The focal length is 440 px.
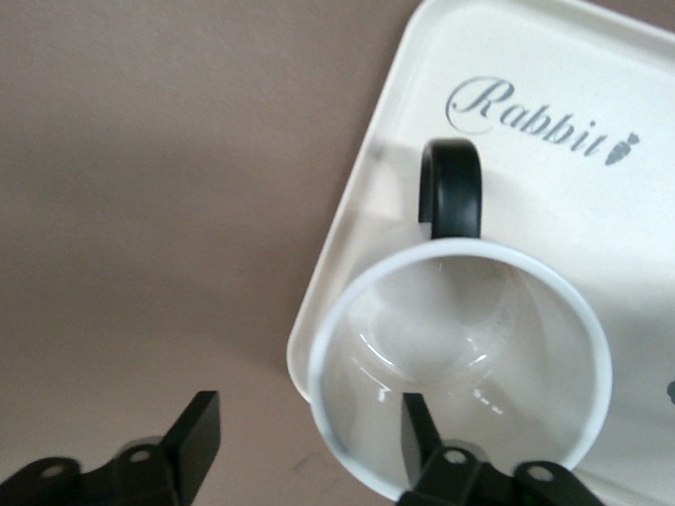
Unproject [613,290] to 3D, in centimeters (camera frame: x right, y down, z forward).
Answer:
(13.5, 1.8, 21.1)

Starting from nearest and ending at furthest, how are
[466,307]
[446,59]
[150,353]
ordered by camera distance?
1. [446,59]
2. [466,307]
3. [150,353]

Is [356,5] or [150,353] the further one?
[150,353]

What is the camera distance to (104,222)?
23.5 centimetres

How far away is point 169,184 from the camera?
0.227 m

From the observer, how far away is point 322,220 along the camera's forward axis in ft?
0.730

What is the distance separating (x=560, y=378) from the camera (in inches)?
6.19

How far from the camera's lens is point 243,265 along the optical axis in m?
0.232

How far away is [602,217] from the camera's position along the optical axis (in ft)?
0.673

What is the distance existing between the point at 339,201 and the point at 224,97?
7.7 centimetres

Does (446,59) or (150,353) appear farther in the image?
(150,353)

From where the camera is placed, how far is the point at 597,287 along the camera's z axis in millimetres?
212

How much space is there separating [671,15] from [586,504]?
0.204 meters

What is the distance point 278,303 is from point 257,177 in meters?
0.067

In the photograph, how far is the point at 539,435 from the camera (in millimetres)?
153

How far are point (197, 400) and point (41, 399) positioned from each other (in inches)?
7.09

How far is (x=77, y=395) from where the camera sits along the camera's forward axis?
25.9 centimetres

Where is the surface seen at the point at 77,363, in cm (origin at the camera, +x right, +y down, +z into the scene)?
(-15.4, 6.6, 25.4)

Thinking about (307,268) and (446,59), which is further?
(307,268)

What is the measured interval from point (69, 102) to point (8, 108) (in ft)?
0.114

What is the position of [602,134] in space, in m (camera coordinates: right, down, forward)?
(0.121, -0.054, 0.198)

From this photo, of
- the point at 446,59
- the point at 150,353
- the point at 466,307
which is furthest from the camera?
the point at 150,353

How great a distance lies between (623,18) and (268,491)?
302mm
